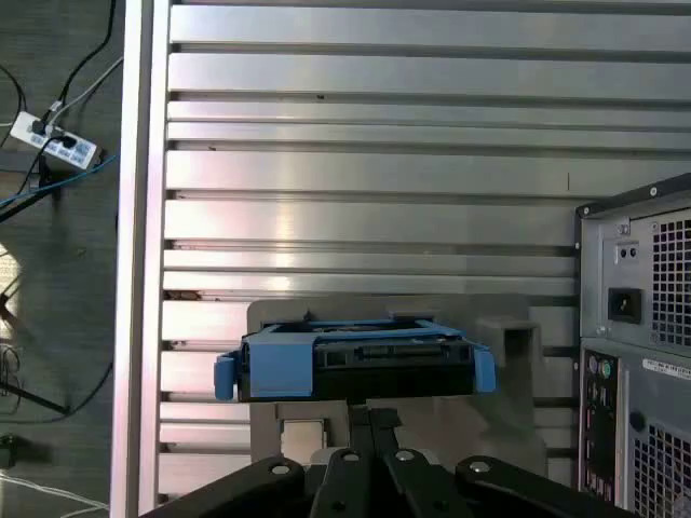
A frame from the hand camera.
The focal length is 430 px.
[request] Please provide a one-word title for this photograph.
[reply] Workstation
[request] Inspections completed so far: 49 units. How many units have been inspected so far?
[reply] 49 units
[request] depth of the spot at pixel (641, 44)
Use centimeters. Digits only.
[reply] 34.6
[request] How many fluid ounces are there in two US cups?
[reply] 16 fluid ounces
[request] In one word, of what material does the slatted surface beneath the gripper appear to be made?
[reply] Metal
[request] For the log: distance between the white power strip near (55, 147) and the floor near (59, 282), in centimeters? Digits only.
[reply] 37.0
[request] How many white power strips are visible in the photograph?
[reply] There is one white power strip visible.
